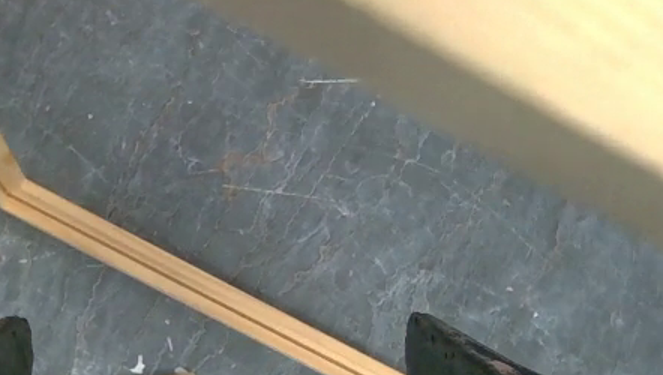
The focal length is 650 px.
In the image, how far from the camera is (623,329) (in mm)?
466

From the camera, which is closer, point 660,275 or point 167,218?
point 167,218

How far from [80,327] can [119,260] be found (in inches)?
1.79

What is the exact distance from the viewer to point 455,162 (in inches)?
17.97

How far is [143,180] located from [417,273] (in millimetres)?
184

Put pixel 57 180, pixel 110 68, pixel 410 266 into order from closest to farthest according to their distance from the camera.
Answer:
pixel 57 180 < pixel 110 68 < pixel 410 266

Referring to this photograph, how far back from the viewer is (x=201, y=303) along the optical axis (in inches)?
14.78

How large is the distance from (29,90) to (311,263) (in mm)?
204

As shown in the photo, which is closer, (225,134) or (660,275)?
(225,134)

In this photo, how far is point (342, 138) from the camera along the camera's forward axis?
435mm

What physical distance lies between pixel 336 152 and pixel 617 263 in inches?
8.25

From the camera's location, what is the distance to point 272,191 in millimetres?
411

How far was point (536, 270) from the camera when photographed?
456 mm

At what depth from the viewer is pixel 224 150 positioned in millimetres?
408

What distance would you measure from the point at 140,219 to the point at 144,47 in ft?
0.366

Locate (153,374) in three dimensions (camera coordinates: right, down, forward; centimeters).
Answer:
(-10.4, 10.9, 36.2)

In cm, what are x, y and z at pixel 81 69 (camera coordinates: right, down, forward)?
(-15.5, -7.4, 39.1)

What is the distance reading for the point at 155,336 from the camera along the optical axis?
367 millimetres

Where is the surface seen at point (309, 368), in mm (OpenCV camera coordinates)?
(-14, 110, 392)

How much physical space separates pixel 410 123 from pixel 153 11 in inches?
7.23

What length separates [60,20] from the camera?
394mm

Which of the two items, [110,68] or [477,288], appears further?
[477,288]

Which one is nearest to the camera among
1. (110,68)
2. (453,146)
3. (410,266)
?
(110,68)
